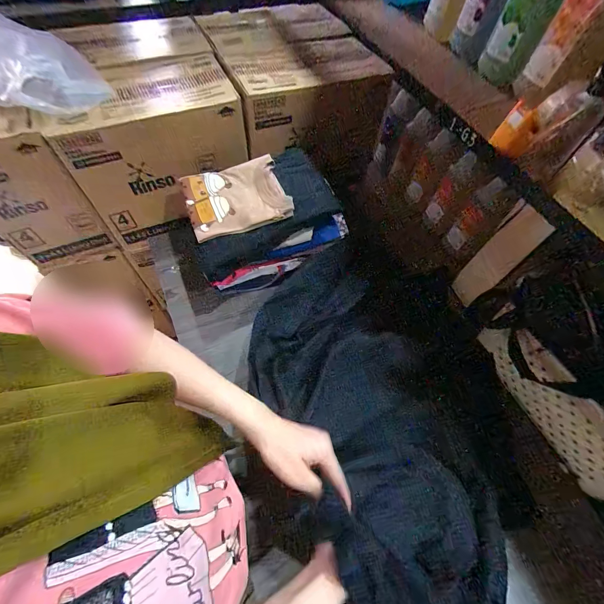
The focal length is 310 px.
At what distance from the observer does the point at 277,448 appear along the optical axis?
368 mm

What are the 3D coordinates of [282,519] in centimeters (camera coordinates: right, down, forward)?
(-3.4, 38.2, 54.8)

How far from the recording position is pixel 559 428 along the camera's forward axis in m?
0.759

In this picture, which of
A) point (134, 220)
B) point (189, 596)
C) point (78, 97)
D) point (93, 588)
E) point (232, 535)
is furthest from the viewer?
point (134, 220)

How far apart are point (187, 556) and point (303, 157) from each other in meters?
0.707

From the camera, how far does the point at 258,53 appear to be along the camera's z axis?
2.490 feet

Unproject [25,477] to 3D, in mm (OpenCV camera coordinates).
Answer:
(-163, 103, 183)

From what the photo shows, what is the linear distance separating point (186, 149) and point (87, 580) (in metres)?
0.733

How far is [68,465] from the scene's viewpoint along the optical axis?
0.205m

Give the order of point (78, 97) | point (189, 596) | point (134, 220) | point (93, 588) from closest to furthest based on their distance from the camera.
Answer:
point (93, 588) → point (189, 596) → point (78, 97) → point (134, 220)

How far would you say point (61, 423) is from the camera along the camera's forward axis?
8.46 inches

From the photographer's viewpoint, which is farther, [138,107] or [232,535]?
[138,107]

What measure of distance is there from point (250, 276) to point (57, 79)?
52.6cm

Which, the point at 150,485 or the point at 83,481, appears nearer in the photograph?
the point at 83,481

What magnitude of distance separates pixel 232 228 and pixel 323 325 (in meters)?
0.295

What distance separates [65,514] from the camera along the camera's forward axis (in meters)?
0.195

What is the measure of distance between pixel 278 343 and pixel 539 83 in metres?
0.838

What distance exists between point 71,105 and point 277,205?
0.442 metres

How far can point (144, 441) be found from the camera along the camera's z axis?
264mm

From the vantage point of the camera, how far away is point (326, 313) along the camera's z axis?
73.4 cm

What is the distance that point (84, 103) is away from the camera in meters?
0.611

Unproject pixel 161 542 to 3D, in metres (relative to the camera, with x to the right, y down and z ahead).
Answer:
(-0.111, 0.189, 0.245)

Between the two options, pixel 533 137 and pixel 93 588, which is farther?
pixel 533 137
